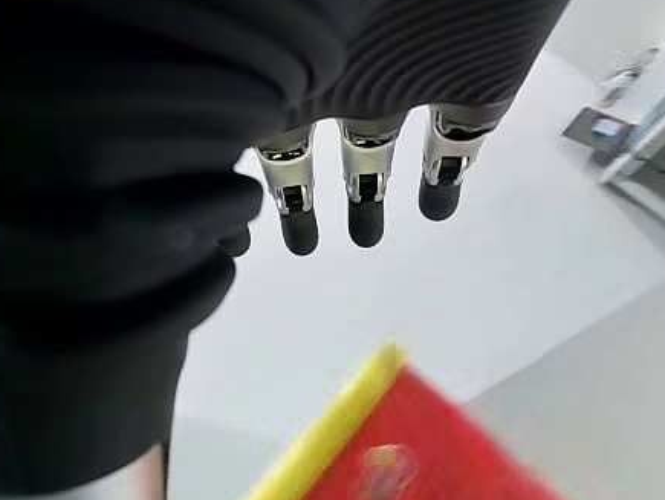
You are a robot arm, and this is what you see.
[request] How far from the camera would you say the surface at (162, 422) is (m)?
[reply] It's about 0.068 meters away.
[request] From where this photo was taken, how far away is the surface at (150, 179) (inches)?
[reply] I'd say 2.2 inches.
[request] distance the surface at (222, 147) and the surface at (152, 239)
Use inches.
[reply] Straight line: 0.6 inches.
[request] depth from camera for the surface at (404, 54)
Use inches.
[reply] Around 3.1 inches.
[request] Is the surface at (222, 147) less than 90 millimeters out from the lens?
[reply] yes
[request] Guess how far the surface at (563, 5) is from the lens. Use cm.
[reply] 8.0 centimeters from the camera.
